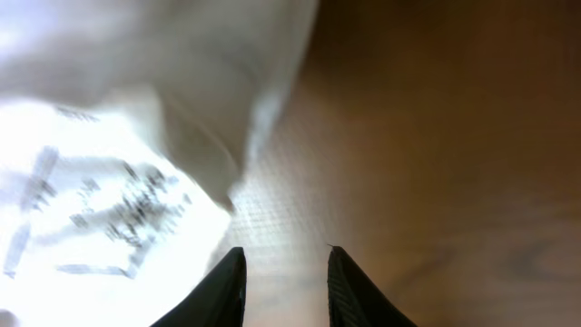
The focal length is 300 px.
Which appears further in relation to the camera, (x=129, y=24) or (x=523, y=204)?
(x=523, y=204)

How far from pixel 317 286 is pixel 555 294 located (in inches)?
7.46

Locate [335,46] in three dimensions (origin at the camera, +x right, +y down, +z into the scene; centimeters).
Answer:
(2.1, -5.1, 13.1)

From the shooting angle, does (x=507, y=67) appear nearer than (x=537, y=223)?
Yes

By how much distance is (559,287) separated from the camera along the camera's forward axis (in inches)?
8.70

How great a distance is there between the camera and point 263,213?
0.163 meters

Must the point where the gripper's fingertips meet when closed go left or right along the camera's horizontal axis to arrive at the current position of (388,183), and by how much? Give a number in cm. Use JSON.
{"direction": "right", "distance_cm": 5.7}

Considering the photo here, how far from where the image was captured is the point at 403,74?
0.459 feet

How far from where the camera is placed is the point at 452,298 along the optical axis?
213 millimetres

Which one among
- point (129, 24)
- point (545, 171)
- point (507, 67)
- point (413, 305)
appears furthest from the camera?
point (413, 305)

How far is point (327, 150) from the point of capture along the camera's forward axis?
0.497 ft

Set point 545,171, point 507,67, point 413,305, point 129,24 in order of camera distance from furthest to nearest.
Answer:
point 413,305
point 545,171
point 507,67
point 129,24

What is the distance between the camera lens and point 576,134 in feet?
0.545

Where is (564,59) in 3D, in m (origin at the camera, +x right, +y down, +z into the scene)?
(0.138, -0.051, 0.146)

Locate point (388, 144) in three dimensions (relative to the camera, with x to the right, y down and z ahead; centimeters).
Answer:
(5.3, -0.9, 15.5)

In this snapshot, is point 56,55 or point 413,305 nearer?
point 56,55

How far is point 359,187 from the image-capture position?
0.164 meters

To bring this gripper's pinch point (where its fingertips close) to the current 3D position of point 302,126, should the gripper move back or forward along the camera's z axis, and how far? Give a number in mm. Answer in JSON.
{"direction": "forward", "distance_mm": 50}

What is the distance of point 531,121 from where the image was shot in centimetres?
15.9

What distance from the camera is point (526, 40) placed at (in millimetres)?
140

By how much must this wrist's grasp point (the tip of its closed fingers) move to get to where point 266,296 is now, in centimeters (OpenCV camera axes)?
(-1.4, 5.2, 9.5)

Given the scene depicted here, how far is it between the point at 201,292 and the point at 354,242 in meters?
0.132

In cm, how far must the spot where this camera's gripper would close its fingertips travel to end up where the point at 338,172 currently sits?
7.5

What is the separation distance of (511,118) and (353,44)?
99 millimetres

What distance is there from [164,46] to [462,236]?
0.661 ft

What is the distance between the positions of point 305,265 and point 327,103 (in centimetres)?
10.2

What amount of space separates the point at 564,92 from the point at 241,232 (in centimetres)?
18.9
